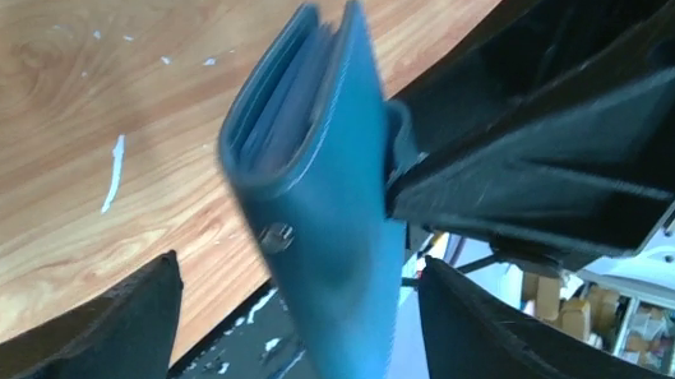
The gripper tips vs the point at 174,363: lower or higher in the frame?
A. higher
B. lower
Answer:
A
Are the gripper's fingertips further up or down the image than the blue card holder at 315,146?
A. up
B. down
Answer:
B
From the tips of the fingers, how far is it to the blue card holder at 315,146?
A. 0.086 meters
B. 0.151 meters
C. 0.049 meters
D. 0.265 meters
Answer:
C
